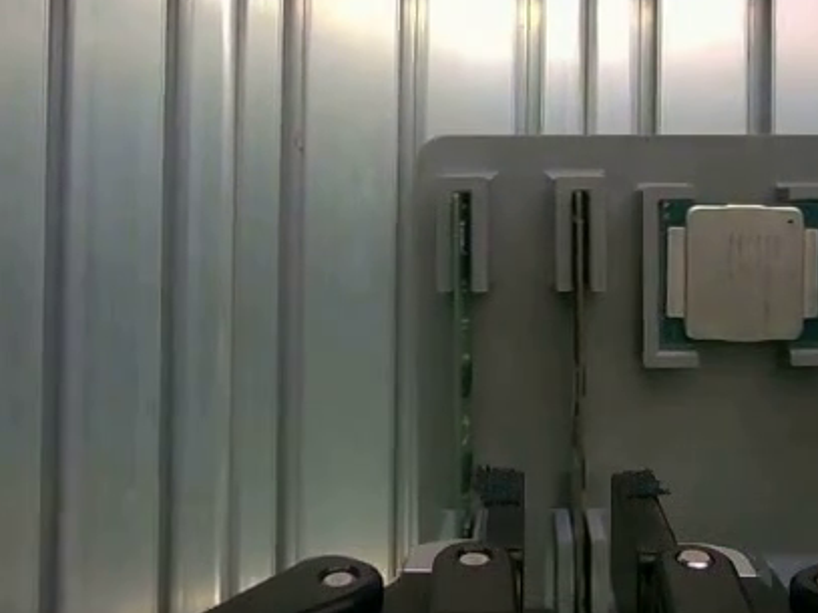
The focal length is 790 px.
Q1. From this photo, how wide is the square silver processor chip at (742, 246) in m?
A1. 0.037

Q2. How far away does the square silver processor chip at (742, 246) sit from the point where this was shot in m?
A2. 0.251

